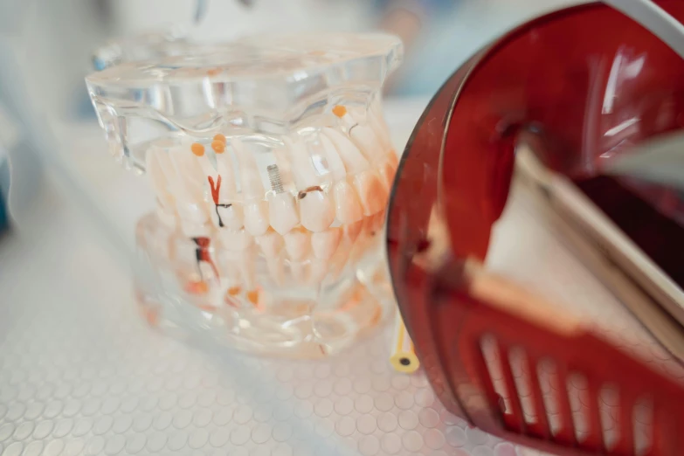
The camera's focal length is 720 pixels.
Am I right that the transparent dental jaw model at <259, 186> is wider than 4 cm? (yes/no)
Yes.
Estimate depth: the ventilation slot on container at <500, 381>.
About 14 cm.
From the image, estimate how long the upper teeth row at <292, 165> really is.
About 6 cm.
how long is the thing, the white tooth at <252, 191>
About 2 cm.
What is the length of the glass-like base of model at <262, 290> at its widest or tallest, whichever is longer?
About 6 cm.
